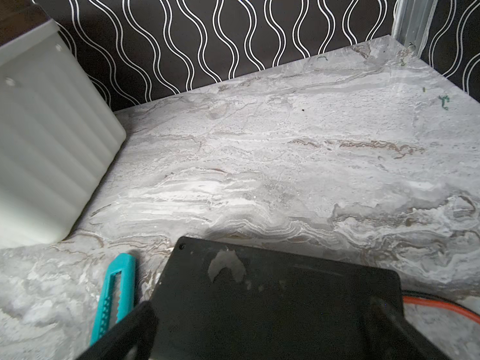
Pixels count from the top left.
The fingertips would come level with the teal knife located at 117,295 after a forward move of 53 millimeters.
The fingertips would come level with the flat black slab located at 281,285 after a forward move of 28 millimeters.
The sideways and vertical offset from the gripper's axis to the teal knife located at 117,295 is 114 millimeters left and 56 millimeters down.
